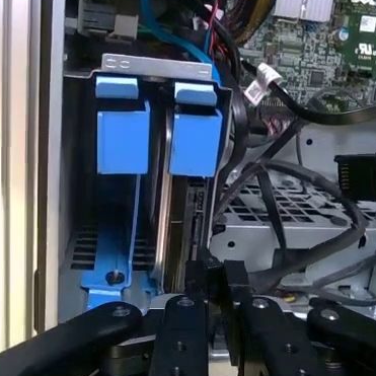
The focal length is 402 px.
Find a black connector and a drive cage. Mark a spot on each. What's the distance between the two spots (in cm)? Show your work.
Black connector: at (359, 175), depth ≈ 12.2 cm
Drive cage: at (151, 62), depth ≈ 15.7 cm
Gap across the image ≈ 7.8 cm
Depth gap = 15.7 − 12.2 = 3.5 cm
Distance = √(gap across the image² + depth gap²) = √(7.8² + 3.5²) = 8.5 cm
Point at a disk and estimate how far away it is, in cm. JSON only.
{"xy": [194, 130], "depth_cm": 16.6}
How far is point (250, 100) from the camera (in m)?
0.226
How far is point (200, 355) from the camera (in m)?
0.086
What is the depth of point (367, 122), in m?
0.341
